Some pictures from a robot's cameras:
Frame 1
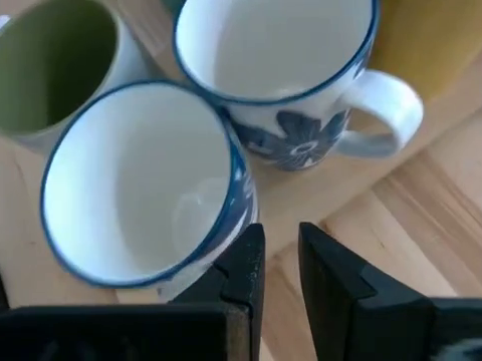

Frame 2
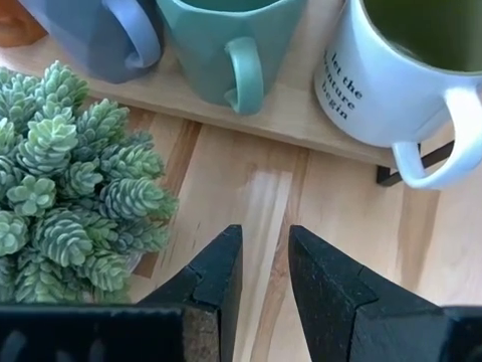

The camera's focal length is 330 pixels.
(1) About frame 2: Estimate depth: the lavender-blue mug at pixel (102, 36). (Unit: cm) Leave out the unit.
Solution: 19.3
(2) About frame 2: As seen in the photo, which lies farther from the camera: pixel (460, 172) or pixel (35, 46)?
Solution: pixel (35, 46)
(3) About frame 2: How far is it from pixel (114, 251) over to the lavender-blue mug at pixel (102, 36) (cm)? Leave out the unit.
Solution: 12.6
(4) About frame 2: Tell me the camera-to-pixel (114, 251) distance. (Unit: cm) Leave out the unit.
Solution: 16.4
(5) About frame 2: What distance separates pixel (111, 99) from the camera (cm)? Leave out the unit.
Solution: 25.5
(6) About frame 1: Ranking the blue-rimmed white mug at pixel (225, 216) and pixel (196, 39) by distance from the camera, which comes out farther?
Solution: pixel (196, 39)
